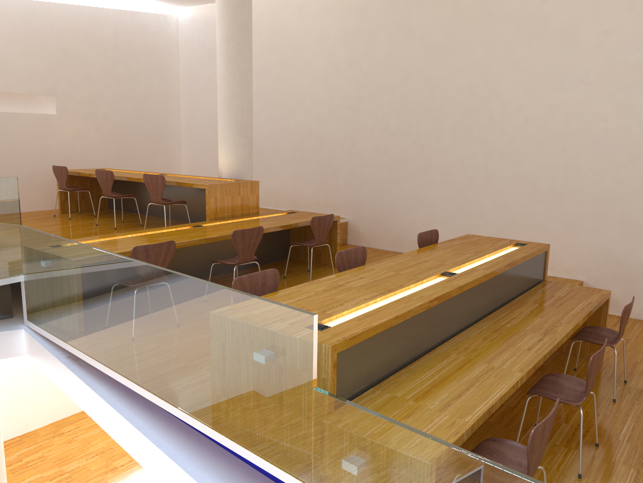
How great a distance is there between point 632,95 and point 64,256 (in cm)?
539

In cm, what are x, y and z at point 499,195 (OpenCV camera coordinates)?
(208, -53, 651)

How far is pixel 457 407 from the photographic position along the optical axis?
2523 millimetres

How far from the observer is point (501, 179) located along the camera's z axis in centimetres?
647

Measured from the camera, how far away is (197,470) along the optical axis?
302 centimetres

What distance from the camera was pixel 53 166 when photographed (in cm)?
740

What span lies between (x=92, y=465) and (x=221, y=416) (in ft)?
19.2

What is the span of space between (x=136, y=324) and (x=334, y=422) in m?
1.54

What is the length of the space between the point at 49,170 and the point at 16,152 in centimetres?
51

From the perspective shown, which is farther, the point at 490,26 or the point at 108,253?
the point at 490,26

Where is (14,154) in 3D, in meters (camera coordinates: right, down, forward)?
(-4.26, -1.21, 7.73)

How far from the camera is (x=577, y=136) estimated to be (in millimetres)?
5909

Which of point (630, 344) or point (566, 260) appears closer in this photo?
point (630, 344)

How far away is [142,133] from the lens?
9279 millimetres

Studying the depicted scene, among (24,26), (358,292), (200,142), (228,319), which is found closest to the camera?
(228,319)

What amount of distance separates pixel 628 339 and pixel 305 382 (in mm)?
4086

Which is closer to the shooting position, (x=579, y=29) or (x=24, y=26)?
(x=579, y=29)

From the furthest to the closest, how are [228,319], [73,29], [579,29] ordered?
[73,29] > [579,29] > [228,319]

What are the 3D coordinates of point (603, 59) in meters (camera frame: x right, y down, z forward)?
(2.87, -1.85, 5.67)

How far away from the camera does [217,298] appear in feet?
8.84

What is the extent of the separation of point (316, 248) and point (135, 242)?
2.52 metres

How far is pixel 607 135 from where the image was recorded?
574 centimetres

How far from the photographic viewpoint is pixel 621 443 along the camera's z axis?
11.1 feet
